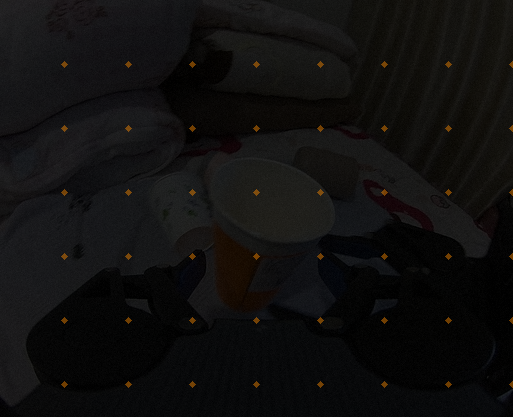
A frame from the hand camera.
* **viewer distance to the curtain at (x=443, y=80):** 69.6 cm
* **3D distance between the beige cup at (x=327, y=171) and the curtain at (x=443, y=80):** 87.3 cm
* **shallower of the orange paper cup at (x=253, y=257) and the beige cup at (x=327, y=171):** The orange paper cup
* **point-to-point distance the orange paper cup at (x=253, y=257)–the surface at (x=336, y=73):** 66.0 cm
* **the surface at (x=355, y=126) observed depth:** 83.3 cm
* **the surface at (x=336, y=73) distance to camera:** 61.0 cm
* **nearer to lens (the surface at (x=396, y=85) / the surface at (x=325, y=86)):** The surface at (x=325, y=86)
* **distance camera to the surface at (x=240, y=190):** 17.5 cm
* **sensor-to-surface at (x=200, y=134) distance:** 53.6 cm
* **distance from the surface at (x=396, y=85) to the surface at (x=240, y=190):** 116.4 cm
